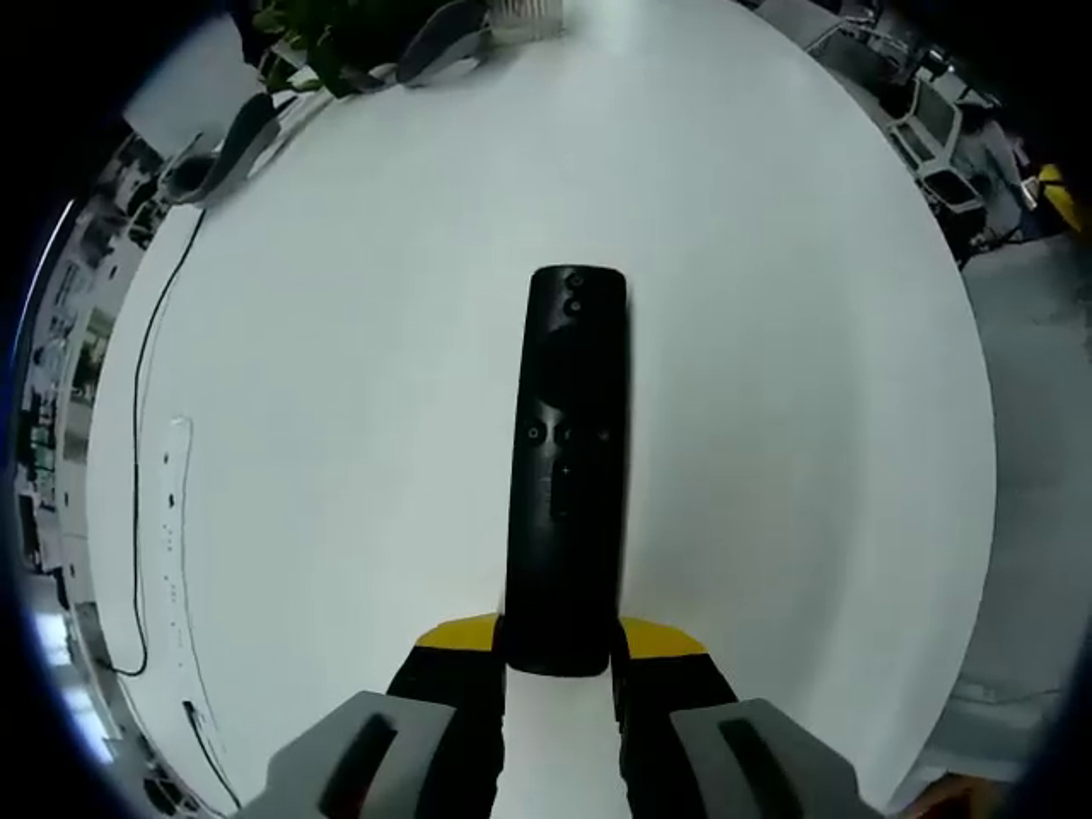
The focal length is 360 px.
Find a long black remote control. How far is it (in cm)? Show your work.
Location: (567, 507)
Opposite edges: (512, 467), (624, 475)
Size in pixels = √((624 - 512)² + (475 - 467)²) = 112 px
Physical size ≈ 3.5 cm
Distance = focal length · physical size / size in pixels = 360 · 3.5 / 112 = 11.2 cm
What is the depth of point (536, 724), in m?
0.115
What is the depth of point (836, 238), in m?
0.141
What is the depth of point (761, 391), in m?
0.130
